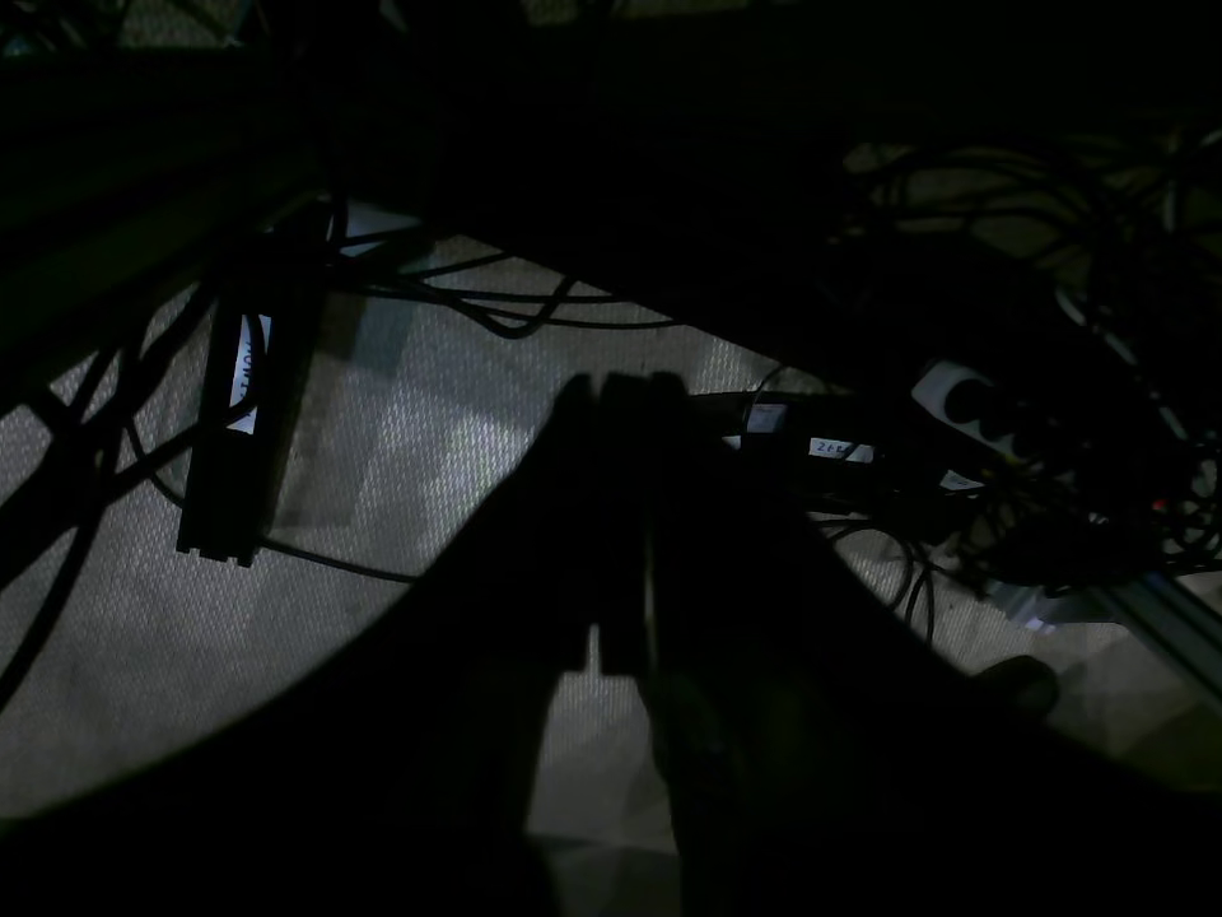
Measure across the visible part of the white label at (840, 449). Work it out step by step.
Physical size ≈ 6.3 cm
Edges: (810, 445), (873, 455)
Size in the image = √((873 − 810)² + (455 − 445)²) = 64 px
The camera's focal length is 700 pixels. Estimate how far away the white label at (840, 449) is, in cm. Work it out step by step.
Depth = focal length × physical size ÷ size in the image = 700 × 6.3 ÷ 64 = 68.9 cm
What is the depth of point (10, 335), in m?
0.15
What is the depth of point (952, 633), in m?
0.82
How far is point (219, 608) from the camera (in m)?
0.57
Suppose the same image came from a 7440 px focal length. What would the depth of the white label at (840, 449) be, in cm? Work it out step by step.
Depth = focal length × physical size ÷ size in the image = 7440 × 6.3 ÷ 64 = 732.4 cm
